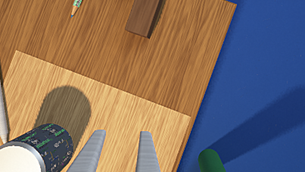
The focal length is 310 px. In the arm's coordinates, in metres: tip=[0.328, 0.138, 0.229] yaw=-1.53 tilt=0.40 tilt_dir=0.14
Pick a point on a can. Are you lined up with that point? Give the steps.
Can: at (28, 163)
Where the gripper would land: (154, 85)
Offset right in the image ≈ -0.141 m
Offset up in the image ≈ -0.085 m
Image right, in the arm's axes = (cos(yaw), sin(yaw)) = (cos(-1.53), sin(-1.53)) = (0.041, -0.999)
Image up, in the arm's axes = (-sin(yaw), cos(yaw)) = (0.999, 0.041)
Move = offset right × image right + offset up × image up = -0.141 × (0.041, -0.999) + (-0.085) × (0.999, 0.041) = (-0.091, 0.137) m
Goal = tip + move = (0.328, 0.138) + (-0.091, 0.137) = (0.237, 0.275) m
Length of the move = √((-0.091)² + 0.137²) = 0.164 m
Lined up (within 0.02 m)? 0.164 ≥ 0.02, so no
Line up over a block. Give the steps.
Block: at (147, 5)
Where the gripper would land: (154, 85)
Offset right in the image ≈ -0.011 m
Offset up in the image ≈ 0.116 m
Image right, in the arm's axes = (cos(yaw), sin(yaw)) = (cos(-1.53), sin(-1.53)) = (0.041, -0.999)
Image up, in the arm's axes = (-sin(yaw), cos(yaw)) = (0.999, 0.041)
Move = offset right × image right + offset up × image up = -0.011 × (0.041, -0.999) + 0.116 × (0.999, 0.041) = (0.115, 0.016) m
Goal = tip + move = (0.328, 0.138) + (0.115, 0.016) = (0.443, 0.154) m
Length of the move = √(0.115² + 0.016²) = 0.116 m
Lined up before the move (within 0.02 m)? 0.116 ≥ 0.02, so no
